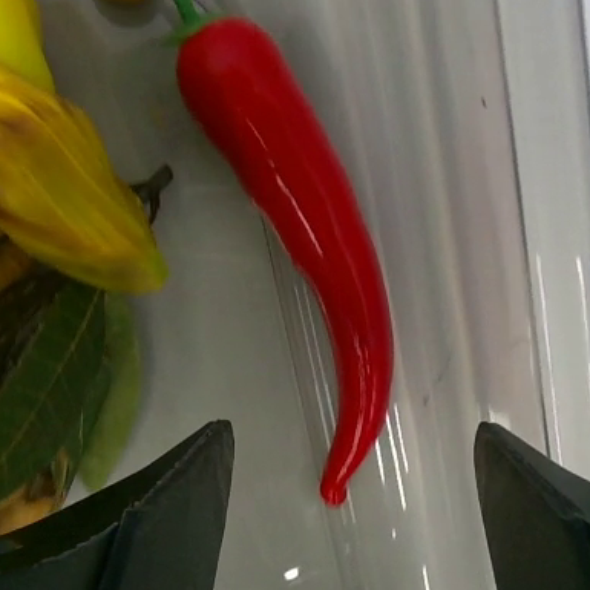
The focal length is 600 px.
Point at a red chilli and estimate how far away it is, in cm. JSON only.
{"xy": [238, 86], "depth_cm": 16.2}
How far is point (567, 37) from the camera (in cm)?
21.3
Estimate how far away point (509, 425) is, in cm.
23.6
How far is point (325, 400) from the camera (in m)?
0.22
